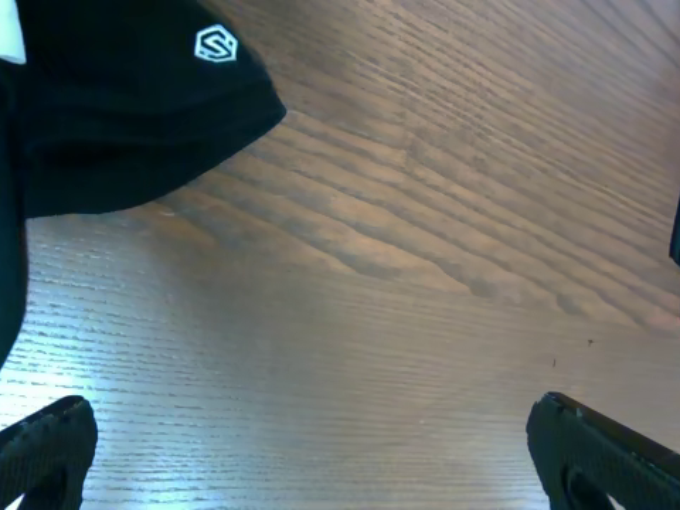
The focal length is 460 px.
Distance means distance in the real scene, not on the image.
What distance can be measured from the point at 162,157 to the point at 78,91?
0.123 ft

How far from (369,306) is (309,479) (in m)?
0.101

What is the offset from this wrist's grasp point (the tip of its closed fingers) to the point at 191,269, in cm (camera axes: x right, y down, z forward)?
(-6.2, -2.7, 11.2)

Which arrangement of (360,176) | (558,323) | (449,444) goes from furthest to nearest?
(558,323) > (449,444) > (360,176)

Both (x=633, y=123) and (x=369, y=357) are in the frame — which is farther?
(x=633, y=123)

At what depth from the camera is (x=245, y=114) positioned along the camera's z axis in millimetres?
197

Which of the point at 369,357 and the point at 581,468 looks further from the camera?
the point at 369,357

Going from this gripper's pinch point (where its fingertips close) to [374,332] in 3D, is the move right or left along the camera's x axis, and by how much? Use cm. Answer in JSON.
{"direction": "right", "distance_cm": 2.5}

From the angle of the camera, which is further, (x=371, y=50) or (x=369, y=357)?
(x=369, y=357)

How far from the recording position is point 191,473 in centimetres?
22.0

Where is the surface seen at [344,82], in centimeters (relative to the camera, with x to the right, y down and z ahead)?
(0.2, -8.6, 23.1)

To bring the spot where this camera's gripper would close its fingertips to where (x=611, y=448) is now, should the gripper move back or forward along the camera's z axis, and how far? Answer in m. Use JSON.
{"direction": "back", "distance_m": 0.020}

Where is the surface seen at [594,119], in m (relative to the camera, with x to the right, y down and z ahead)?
(0.172, -0.092, 0.321)

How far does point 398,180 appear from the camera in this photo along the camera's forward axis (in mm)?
254

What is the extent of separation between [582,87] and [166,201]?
0.276 m

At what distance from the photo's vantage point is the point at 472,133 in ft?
0.896

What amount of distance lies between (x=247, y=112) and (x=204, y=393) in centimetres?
13.2

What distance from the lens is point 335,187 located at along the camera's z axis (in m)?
0.236

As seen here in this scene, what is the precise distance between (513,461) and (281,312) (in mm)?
215

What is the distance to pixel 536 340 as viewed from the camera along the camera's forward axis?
32.3cm

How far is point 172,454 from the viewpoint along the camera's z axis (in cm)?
21.4

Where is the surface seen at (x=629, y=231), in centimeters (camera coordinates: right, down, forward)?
(21.6, -1.7, 35.5)

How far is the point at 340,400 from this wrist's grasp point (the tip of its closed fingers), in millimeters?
167

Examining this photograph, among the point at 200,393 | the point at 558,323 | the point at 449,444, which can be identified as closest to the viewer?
the point at 200,393

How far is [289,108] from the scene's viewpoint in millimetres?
219

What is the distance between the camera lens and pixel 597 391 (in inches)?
14.28

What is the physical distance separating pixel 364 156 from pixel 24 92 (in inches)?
5.96
